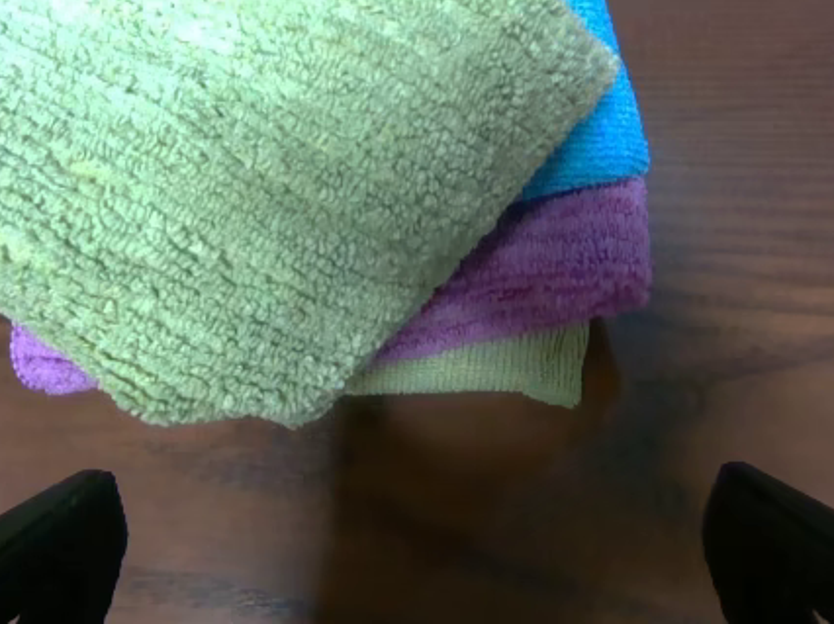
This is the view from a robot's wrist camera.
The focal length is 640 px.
You're trying to reach the pink cloth at pixel (556,270). Move left or right? Answer: right
How much should the claw move across and up or down to aim at the blue cloth at pixel (603,153), in inches? Answer: 1.8 to the right and 1.3 up
In gripper-forward terms, how far away is the pink cloth at pixel (556,270) from the tips, in inches? Digits only. Answer: 2.6
Determine the axial distance between the fingertips and the blue cloth at pixel (603,153). [inches] Digits only. Answer: 2.8
